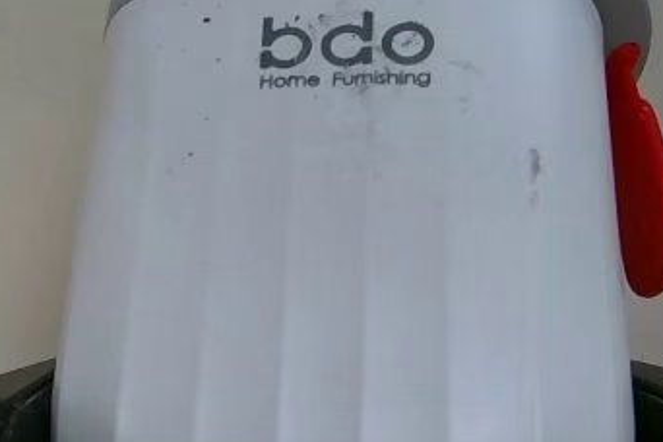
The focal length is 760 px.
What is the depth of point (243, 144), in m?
0.078
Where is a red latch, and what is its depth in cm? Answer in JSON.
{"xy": [648, 200], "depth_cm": 9.3}
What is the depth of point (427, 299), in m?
0.069
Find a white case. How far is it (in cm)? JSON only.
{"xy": [346, 390], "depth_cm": 6.7}
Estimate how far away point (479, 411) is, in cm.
6.5
